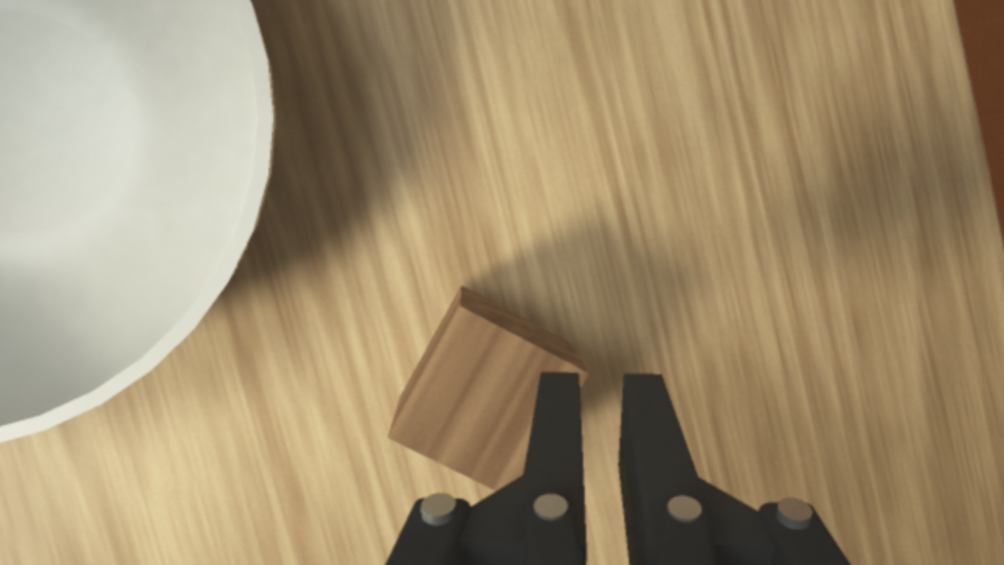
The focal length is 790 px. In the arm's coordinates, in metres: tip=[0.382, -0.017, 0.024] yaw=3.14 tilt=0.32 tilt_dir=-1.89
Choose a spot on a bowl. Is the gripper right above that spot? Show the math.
Bowl: pixel (70, 128)
Where the gripper would land: (578, 381)
Gap right in the image ≈ -0.119 m
Gap up in the image ≈ 0.054 m
Image right, in the arm's axes = (cos(yaw), sin(yaw)) = (cos(3.14), sin(3.14)) = (-1.000, 0.002)
Image up, in the arm's axes = (-sin(yaw), cos(yaw)) = (-0.002, -1.000)
Move = gap right × image right + gap up × image up = -0.119 × (-1.000, 0.002) + 0.054 × (-0.002, -1.000) = (0.119, -0.054) m
Target = tip + move = (0.382, -0.017) + (0.119, -0.054) = (0.501, -0.071) m
Length of the move = √(0.119² + (-0.054)²) = 0.131 m
Lined up (within 0.02 m)? 0.131 ≥ 0.02, so no
